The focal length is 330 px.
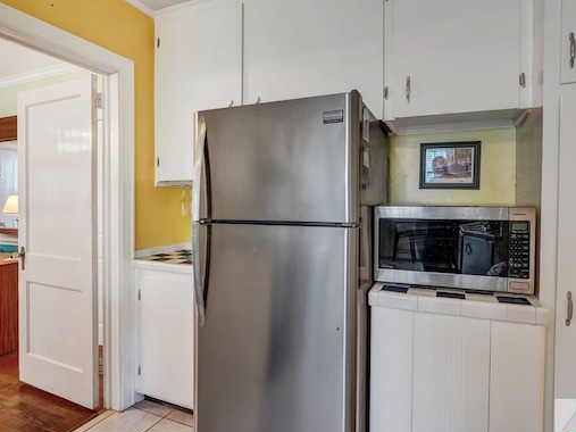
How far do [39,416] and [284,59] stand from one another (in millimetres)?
2479

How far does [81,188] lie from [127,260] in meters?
0.51

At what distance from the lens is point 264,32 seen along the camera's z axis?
1.77 metres

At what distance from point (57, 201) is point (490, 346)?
2.46 metres

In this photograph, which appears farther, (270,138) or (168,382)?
(168,382)

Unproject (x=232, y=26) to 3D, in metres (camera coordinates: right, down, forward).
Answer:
(-0.31, -1.06, 1.86)

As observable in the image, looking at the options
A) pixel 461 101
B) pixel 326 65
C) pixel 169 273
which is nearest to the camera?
pixel 461 101

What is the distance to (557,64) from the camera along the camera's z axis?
1.11 m

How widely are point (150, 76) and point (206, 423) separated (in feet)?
6.44

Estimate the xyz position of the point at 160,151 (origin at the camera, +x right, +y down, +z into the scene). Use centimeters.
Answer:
(-80, -41, 216)

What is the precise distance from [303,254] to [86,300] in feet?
5.05

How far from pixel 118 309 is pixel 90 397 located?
561 millimetres

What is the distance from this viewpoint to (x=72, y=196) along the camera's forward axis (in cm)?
211

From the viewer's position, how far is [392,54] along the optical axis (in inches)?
58.7

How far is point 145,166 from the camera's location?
7.10 ft

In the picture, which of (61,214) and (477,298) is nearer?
(477,298)

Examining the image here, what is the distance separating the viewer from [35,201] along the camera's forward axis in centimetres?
230

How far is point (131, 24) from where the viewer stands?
2015 millimetres

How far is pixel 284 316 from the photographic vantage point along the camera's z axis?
4.19ft

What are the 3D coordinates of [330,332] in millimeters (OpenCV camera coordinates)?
(153, 416, 1205)

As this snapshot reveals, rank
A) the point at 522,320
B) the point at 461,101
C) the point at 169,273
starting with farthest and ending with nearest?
the point at 169,273 → the point at 461,101 → the point at 522,320

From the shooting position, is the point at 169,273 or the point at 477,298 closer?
the point at 477,298

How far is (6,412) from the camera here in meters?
2.15
